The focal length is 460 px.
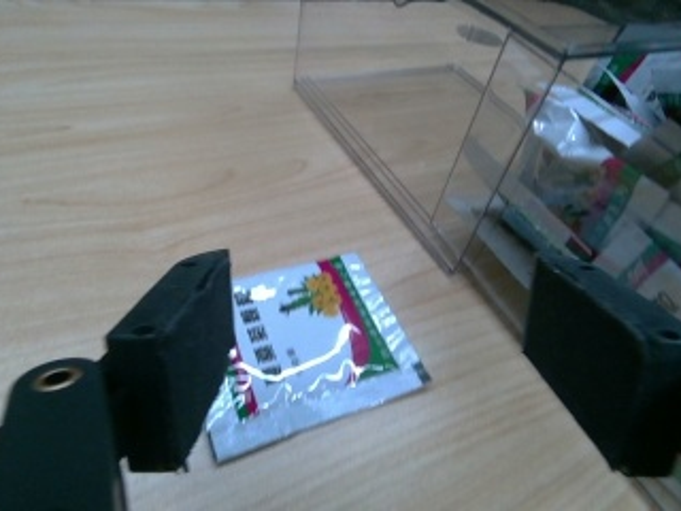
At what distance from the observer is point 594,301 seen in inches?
3.08

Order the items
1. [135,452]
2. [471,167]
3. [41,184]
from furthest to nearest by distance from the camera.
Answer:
[41,184]
[471,167]
[135,452]

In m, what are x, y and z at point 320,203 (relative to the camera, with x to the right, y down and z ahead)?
(-0.011, -0.028, 0.245)

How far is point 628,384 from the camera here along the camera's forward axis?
6.9cm

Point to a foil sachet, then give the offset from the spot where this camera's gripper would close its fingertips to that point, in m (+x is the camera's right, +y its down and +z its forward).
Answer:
[316,352], offset (-0.018, 0.031, 0.069)

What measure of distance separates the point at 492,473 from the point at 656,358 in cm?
11.6

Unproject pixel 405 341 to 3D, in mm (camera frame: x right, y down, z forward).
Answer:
(27, 36, 194)

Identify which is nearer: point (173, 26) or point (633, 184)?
point (633, 184)

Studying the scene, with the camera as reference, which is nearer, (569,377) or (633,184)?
(569,377)

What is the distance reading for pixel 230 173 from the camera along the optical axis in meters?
0.248

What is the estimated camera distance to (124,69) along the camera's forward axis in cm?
30.0

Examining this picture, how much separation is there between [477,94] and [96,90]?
0.745 feet

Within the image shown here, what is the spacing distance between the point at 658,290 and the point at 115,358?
0.153 metres

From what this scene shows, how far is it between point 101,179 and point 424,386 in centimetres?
18.2

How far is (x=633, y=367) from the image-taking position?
69mm

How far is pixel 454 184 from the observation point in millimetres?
205

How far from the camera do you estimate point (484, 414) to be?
0.587 feet

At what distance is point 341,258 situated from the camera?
21.9cm
